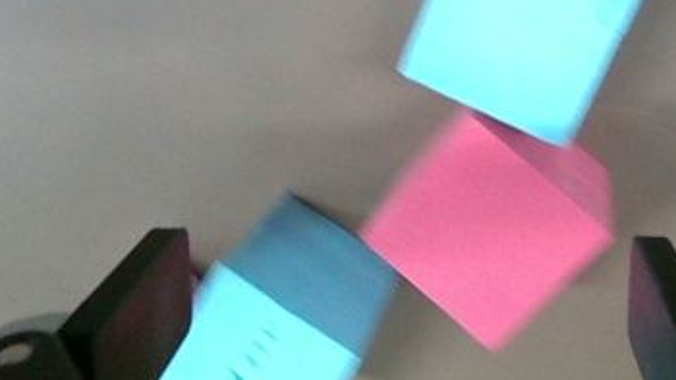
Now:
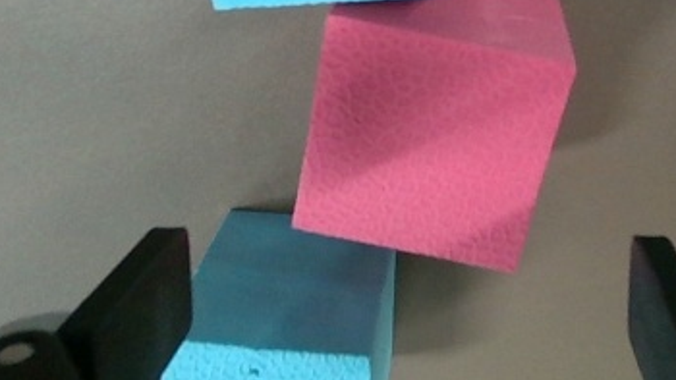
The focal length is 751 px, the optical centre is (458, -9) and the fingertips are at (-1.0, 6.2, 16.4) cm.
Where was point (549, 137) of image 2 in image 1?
[561, 268]
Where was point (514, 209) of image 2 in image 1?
[516, 304]
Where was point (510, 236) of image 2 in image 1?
[504, 324]
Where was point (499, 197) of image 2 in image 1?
[512, 293]
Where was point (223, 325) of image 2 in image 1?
[267, 280]
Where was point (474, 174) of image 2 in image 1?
[501, 265]
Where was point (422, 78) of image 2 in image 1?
[503, 185]
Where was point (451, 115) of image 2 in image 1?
[507, 217]
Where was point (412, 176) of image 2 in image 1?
[464, 248]
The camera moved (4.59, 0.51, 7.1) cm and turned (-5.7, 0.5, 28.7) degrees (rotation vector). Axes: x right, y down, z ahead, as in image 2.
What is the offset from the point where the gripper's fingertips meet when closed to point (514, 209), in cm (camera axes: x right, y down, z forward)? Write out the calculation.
Same point in image 1: (516, 304)
Lens distortion: small
Corrected for the turn = (516, 304) rotated by (5.7, -0.5, -28.7) degrees = (628, 160)
Disparity in x = 628 - 514 = 114 px
Pixels from centre = 628 - 458 = 170 px
Depth = (focal length · move right - pixels from centre · move ahead) / disparity = (751 · 4.59 - 170 · 7.1) / 114 = (3447.09 - 1207) / 114 = 2240.09 / 114 = 19.6 cm
Right of the camera = (x - centre x) · depth / focal length = (514 - 458) · 19.6 / 751 = 1.5 cm
Down from the camera = (y - centre y) · depth / focal length = (209 - (-9)) · 19.6 / 751 = 5.7 cm
From the fingertips = (right, down, depth) - fingertips = (1.5, 5.7, 19.6) - (-1.0, 6.2, 16.4) = (2.5, -0.5, 3.2) cm
Between the fingers? no
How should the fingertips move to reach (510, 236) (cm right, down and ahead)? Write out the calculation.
Same point in image 1: (504, 324)
Lens distortion: small
Corrected for the turn = (504, 324) rotated by (5.7, -0.5, -28.7) degrees = (627, 182)
Disparity in x = 627 - 510 = 117 px
Pixels from centre = 627 - 458 = 169 px
Depth = (focal length · move right - pixels from centre · move ahead) / disparity = (751 · 4.59 - 169 · 7.1) / 117 = (3447.09 - 1199.9) / 117 = 2247.19 / 117 = 19.2 cm
Right of the camera = (x - centre x) · depth / focal length = (510 - 458) · 19.2 / 751 = 1.3 cm
Down from the camera = (y - centre y) · depth / focal length = (236 - (-9)) · 19.2 / 751 = 6.3 cm
From the fingertips = (right, down, depth) - fingertips = (1.3, 6.3, 19.2) - (-1.0, 6.2, 16.4) = (2.3, 0.1, 2.8) cm
Between the fingers? no
